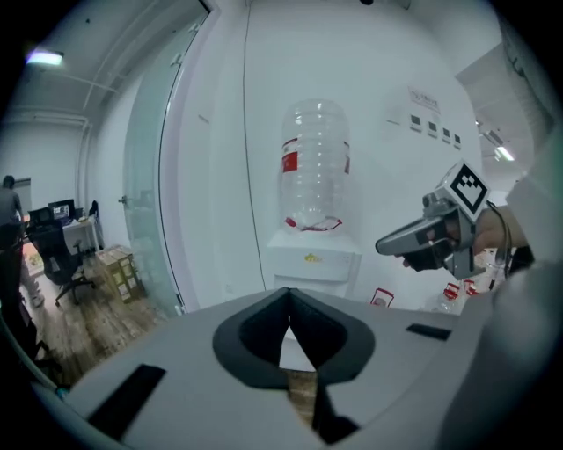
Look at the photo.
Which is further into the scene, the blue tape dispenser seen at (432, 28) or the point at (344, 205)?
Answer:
I don't see a blue tape dispenser.
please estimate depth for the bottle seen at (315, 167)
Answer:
0.37m
